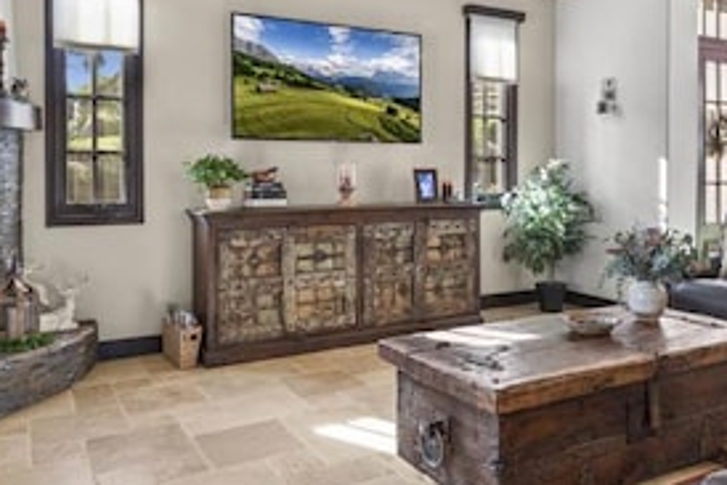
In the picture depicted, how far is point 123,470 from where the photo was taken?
10.2 ft

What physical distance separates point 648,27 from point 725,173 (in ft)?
6.19

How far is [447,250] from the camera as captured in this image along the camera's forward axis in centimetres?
538

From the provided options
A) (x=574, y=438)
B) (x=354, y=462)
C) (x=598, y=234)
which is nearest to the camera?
(x=574, y=438)

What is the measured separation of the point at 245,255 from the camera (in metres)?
4.66

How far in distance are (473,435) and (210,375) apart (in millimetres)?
2332

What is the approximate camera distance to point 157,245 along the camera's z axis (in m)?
4.94

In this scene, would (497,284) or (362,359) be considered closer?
(362,359)

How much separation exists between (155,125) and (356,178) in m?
1.56

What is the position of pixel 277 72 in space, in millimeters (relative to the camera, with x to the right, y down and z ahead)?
(-611, -1259, 5118)

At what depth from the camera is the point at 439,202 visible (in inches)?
214

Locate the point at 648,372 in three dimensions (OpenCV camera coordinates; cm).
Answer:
(107, 47, 262)

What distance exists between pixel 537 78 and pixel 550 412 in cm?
442

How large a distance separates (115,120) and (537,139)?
3.60m

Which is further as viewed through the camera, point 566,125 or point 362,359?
point 566,125

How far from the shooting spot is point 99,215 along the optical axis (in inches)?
187

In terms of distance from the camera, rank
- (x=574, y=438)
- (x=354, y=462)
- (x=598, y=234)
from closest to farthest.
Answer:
(x=574, y=438)
(x=354, y=462)
(x=598, y=234)

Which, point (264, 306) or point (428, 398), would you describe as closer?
point (428, 398)

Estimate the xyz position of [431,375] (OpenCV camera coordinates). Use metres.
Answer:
(0.26, 0.47, 2.63)

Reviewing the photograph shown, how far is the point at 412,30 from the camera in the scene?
5.63 m

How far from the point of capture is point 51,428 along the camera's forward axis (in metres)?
3.62

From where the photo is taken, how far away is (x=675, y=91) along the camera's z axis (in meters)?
5.31

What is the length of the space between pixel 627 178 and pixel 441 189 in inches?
61.1
